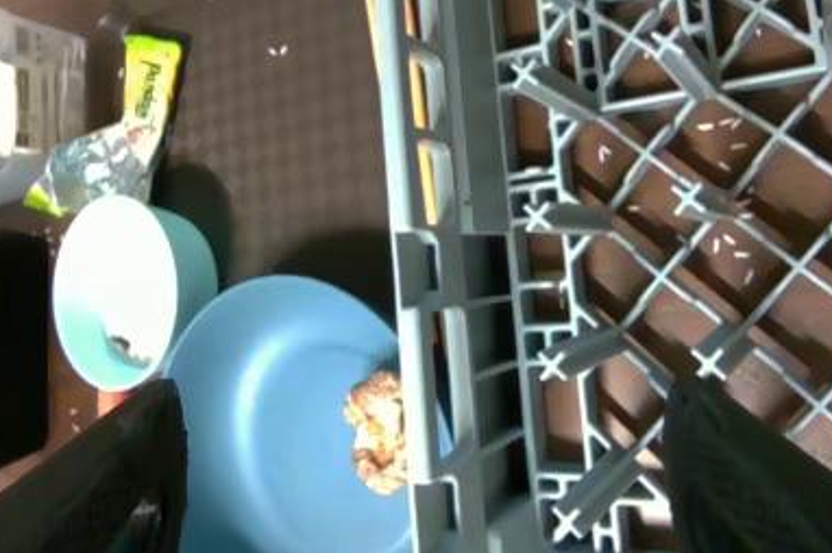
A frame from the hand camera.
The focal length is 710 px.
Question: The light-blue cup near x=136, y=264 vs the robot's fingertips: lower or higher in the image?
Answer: higher

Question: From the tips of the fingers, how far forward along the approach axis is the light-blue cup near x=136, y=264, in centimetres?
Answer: 32.9 centimetres

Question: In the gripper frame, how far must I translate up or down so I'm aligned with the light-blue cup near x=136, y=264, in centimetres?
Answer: down: 17.6 centimetres

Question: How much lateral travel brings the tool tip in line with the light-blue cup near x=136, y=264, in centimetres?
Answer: left: 19.8 centimetres

